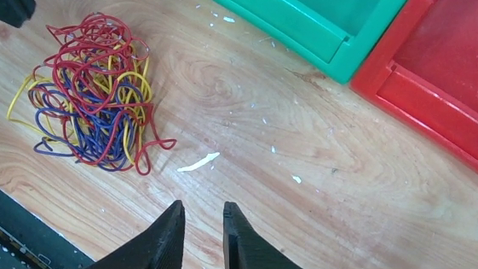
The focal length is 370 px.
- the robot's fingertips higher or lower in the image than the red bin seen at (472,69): lower
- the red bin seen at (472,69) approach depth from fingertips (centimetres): 11.3
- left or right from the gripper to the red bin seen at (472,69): right
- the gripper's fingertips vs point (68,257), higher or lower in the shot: higher
